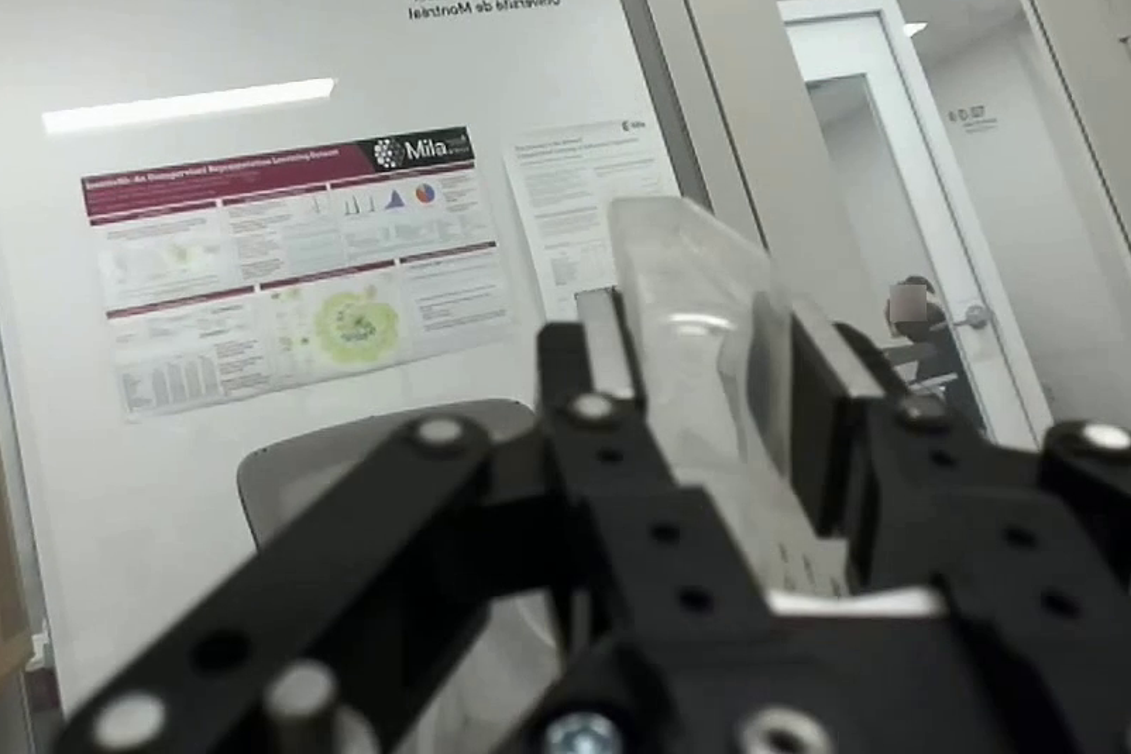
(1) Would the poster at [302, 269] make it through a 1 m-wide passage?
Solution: Yep
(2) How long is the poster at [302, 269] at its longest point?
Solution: Around 0.80 m long.
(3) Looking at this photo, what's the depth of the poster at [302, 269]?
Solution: The depth is 2.13 m.
